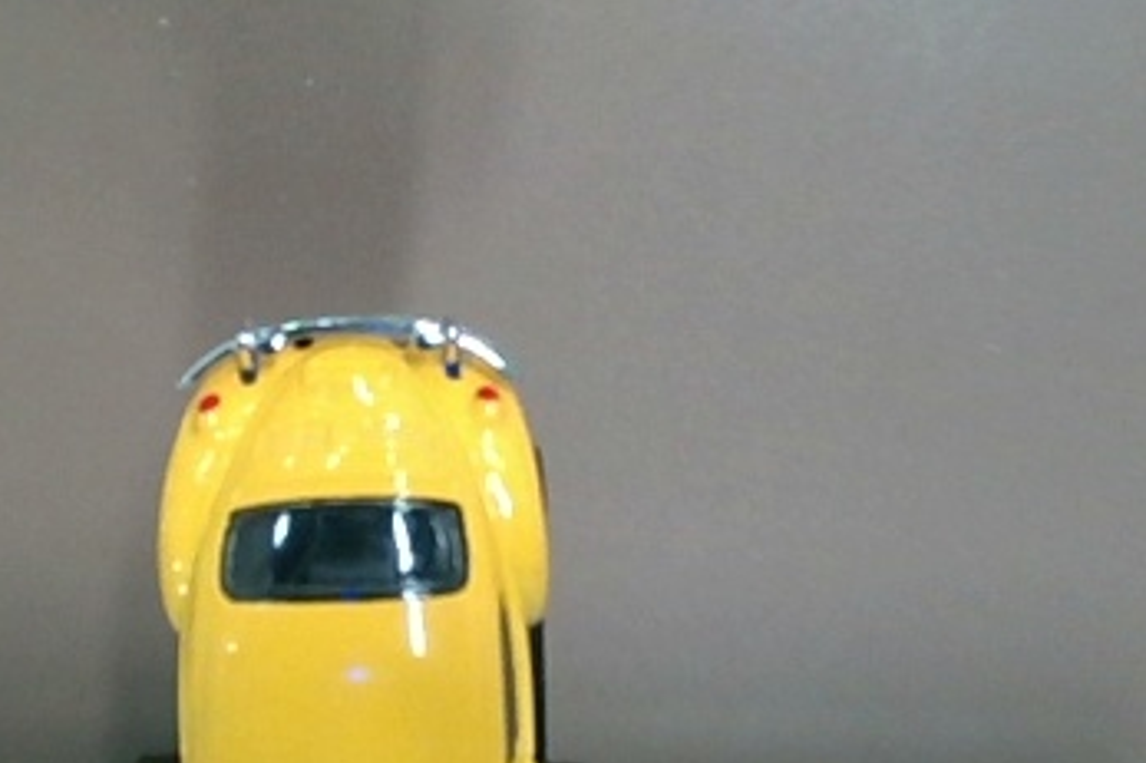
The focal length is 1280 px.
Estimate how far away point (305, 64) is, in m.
0.29
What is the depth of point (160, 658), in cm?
30.5
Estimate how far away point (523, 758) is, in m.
0.14
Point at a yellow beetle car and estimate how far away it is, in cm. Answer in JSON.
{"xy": [355, 513], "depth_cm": 13.7}
